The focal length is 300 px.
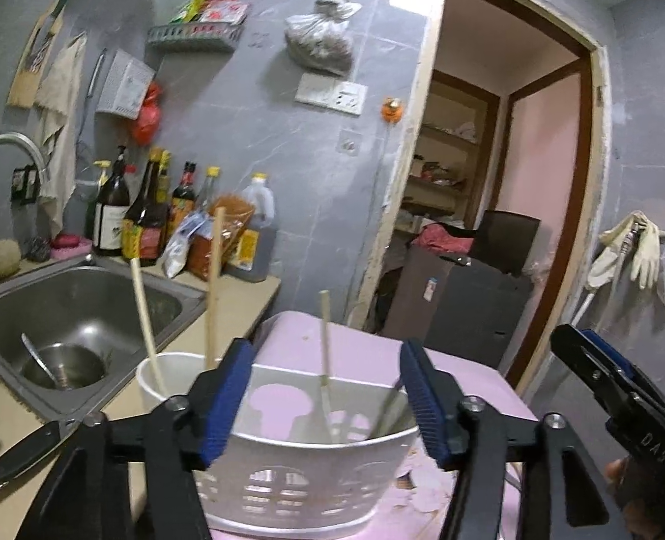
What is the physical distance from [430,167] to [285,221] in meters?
1.556

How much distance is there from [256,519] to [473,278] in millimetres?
1198

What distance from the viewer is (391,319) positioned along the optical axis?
162.0cm

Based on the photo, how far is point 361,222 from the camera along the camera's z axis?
2.477 feet

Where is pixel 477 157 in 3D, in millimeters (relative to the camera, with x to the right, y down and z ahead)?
(1018, -781, 1833)

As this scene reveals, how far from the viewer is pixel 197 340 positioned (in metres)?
0.397

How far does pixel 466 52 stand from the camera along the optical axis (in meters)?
1.618

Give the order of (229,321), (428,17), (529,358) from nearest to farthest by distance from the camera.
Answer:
1. (229,321)
2. (428,17)
3. (529,358)

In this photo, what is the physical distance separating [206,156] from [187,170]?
0.073 metres

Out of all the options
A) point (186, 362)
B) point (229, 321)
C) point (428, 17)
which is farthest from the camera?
point (428, 17)

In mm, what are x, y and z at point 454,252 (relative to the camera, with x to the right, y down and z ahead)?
(715, -102, 1671)

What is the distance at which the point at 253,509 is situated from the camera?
148mm

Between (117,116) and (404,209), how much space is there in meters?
1.739

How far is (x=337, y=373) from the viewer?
16.65 inches

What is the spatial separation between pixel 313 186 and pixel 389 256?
1.391 metres

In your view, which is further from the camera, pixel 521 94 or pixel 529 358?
pixel 521 94

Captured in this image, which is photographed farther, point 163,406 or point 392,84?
point 392,84

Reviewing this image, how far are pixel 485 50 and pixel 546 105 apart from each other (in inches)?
27.85

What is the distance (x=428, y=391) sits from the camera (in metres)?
0.085

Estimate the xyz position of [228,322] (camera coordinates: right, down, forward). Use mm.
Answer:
(-174, 88, 479)

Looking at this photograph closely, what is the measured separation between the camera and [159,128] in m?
0.689

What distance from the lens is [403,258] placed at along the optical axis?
2042 millimetres

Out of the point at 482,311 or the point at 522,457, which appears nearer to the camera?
the point at 522,457
